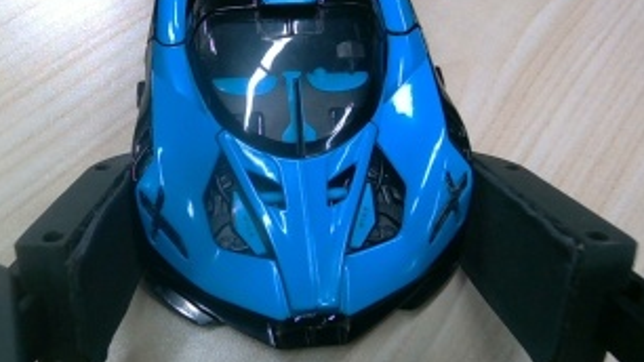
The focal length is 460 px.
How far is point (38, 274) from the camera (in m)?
0.060
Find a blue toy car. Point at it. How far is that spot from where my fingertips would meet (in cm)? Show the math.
Where the fingertips would meet: at (296, 184), depth ~ 11.4 cm
Blue toy car: at (302, 148), depth ~ 8.2 cm
Ahead = object depth - fingertip depth = 8.2 - 11.4 = -3.2 cm
Right of the fingertips ~ -0.2 cm
Down from the fingertips ~ -0.8 cm
Straight-line distance = sqrt(ahead**2 + right**2 + down**2) = sqrt((-3.2)**2 + (-0.2)**2 + (-0.8)**2) = 3.3 cm
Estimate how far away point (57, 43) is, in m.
0.136
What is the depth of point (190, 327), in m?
0.097
